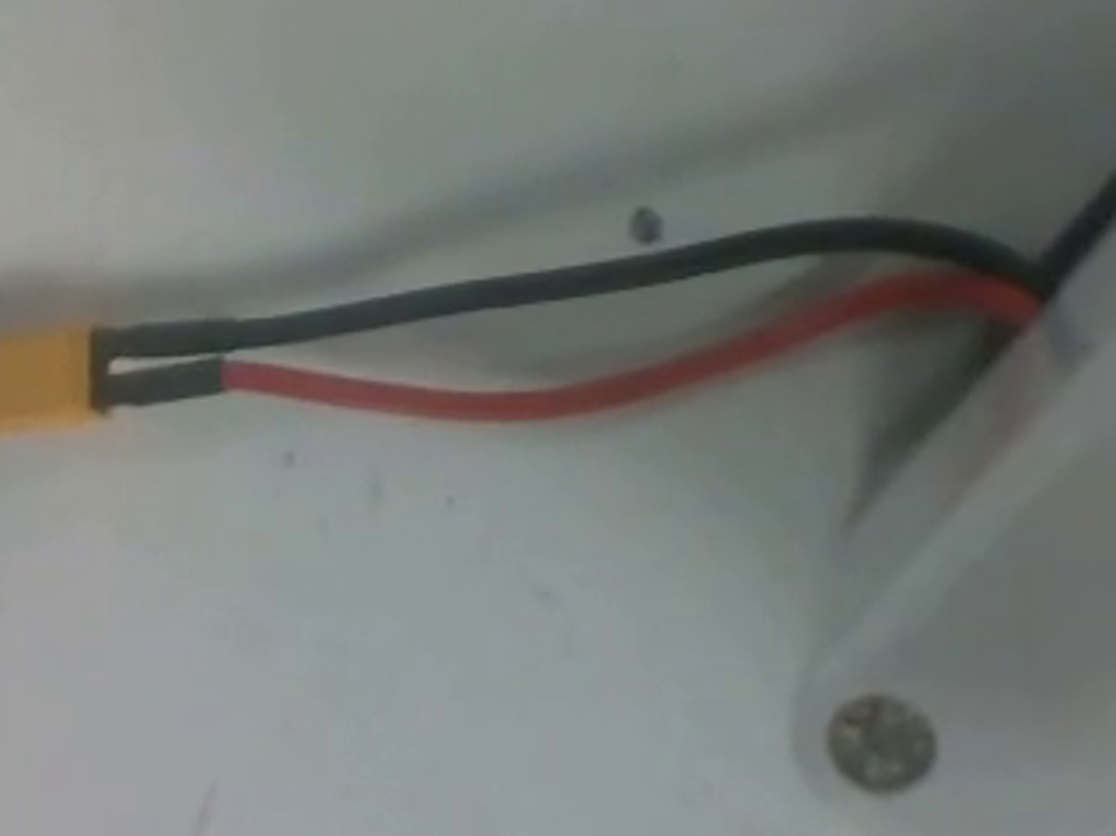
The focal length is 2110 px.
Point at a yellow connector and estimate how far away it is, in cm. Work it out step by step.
Position in the image: (26, 383)
Edges: (18, 334), (29, 432)
Size in pixels = sqrt((29 - 18)**2 + (432 - 334)**2) = 99 px
Real size ~ 1.0 cm
Distance = focal length * real size / size in pixels = 2110 * 1.0 / 99 = 21.3 cm
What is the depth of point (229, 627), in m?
0.226
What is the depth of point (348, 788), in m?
0.228
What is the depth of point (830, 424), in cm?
20.5
